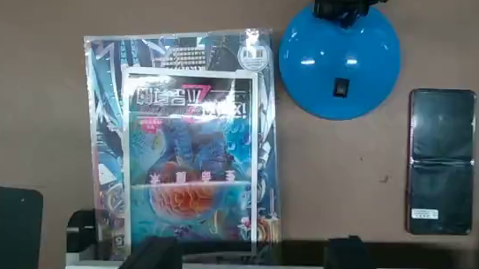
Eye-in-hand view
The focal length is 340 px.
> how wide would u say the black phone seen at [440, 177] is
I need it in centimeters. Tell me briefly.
The estimated width of the black phone seen at [440, 177] is 7.4 cm.
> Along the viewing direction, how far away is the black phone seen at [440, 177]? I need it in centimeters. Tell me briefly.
The black phone seen at [440, 177] sits 39.1 cm from the camera.
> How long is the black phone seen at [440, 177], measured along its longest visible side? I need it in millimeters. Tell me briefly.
Taking its longest dimension, the black phone seen at [440, 177] measures about 166 mm.
